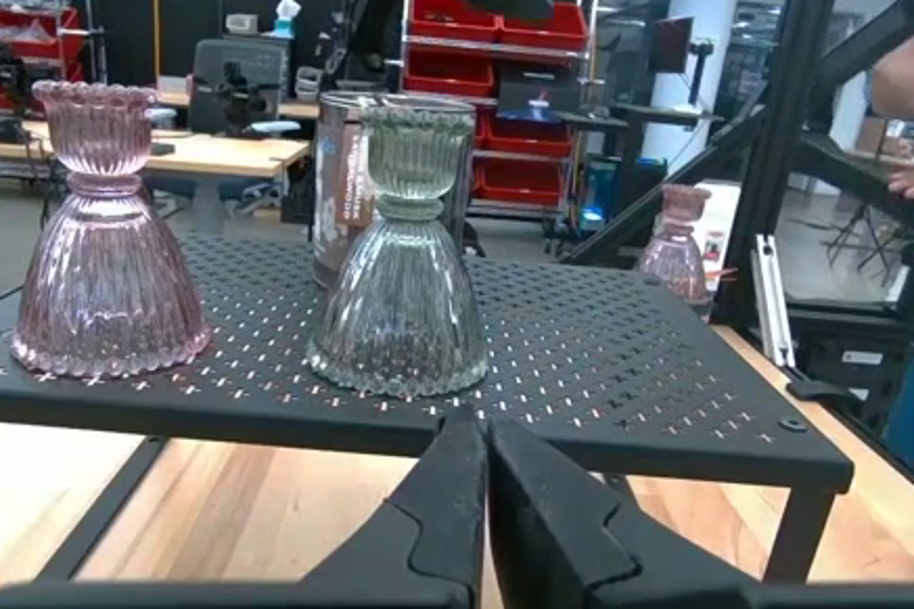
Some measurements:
### Which way to the green holder near (402, 256) from the tool tip, left or right?
left

### How much should the claw move across and up or down to aim at the pink-purple holder near (103, 235)?
left: 0.117 m / up: 0.011 m

### Would the green holder near (402, 256) remain out ahead of the end effector after it moves 0.05 m forward?
yes

